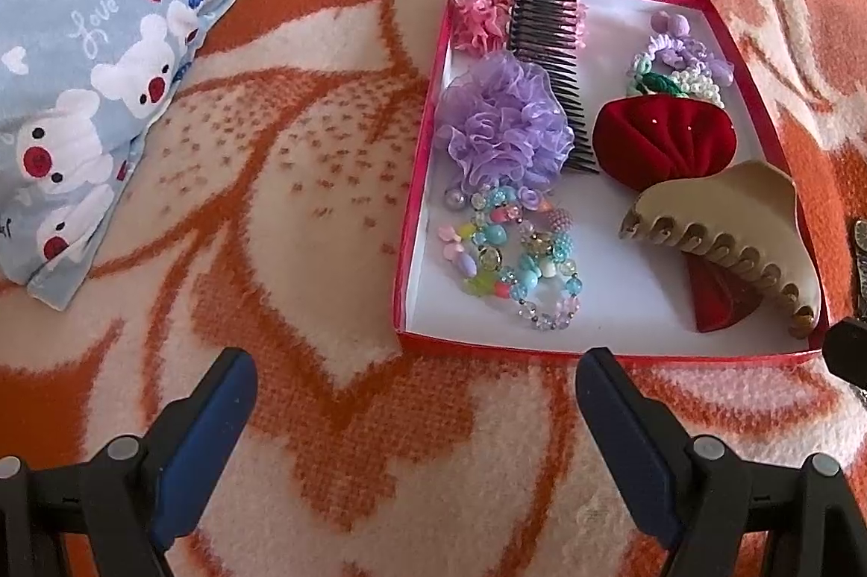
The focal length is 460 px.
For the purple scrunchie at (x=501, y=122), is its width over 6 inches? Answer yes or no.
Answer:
no
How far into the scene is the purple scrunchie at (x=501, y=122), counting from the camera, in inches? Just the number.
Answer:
8.7
